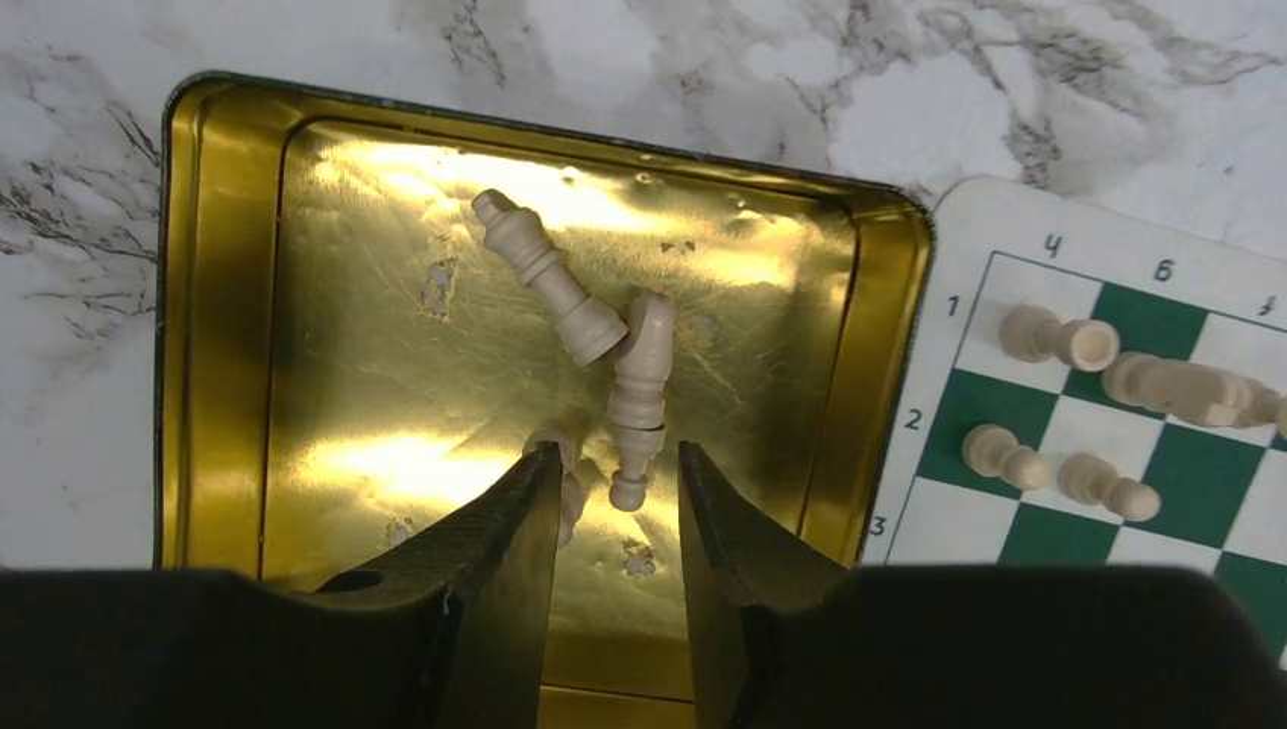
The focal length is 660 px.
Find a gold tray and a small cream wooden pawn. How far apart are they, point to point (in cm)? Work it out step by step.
Gold tray: pixel (368, 371), depth ≈ 19.9 cm
Small cream wooden pawn: pixel (999, 456), depth ≈ 19.7 cm
Offset across the image ≈ 19.2 cm
Depth offset = 19.9 - 19.7 = 0.2 cm
Straight-line distance = sqrt(offset across the image^2 + depth offset^2) = sqrt(19.2^2 + 0.2^2) = 19.2 cm
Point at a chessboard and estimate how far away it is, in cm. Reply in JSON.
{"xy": [1186, 292], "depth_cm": 20.4}
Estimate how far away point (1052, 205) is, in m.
0.198
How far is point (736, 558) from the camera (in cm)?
8.1
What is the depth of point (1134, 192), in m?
0.199
